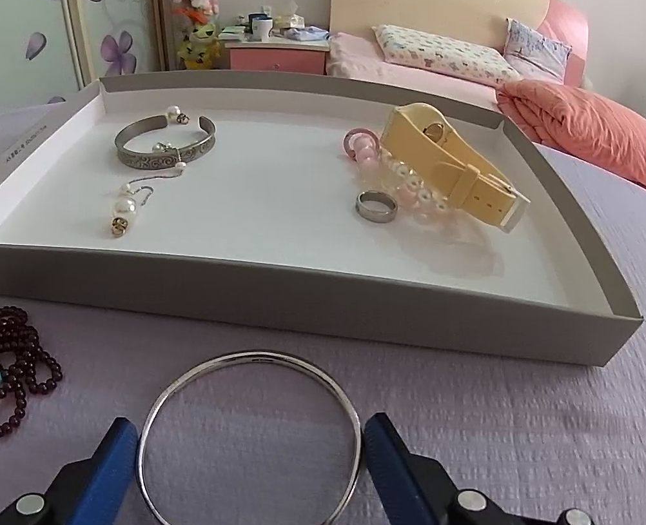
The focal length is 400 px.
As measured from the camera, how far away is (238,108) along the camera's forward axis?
28.1 cm

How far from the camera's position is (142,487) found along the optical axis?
9.4 centimetres

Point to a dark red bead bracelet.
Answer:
[5,367]

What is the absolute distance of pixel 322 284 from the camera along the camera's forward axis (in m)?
0.123

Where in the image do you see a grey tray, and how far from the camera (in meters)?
(253, 303), 0.132 meters

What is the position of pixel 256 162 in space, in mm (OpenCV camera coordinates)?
(-38, -60, 229)

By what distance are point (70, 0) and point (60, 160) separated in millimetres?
1281

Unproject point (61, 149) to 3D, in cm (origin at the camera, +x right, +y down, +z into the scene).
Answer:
(-17.5, -8.6, 22.5)

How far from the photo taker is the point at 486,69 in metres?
1.510

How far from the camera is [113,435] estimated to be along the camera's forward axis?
0.089 meters

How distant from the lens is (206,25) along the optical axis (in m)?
1.656

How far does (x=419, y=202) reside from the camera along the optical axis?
0.650 ft

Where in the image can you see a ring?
[376, 206]

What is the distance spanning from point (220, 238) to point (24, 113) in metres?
0.313

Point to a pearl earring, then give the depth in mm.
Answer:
(127, 206), 172 mm

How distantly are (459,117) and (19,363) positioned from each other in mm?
317

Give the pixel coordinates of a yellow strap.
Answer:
(453, 158)

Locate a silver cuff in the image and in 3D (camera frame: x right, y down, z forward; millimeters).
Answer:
(164, 153), at (-89, -66, 214)

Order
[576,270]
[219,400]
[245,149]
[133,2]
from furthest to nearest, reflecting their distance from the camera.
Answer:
[133,2] > [245,149] > [576,270] > [219,400]

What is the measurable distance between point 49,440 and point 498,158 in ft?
1.044

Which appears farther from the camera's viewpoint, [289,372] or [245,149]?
[245,149]

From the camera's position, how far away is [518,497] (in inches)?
4.24

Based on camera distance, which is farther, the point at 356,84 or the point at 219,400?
the point at 356,84
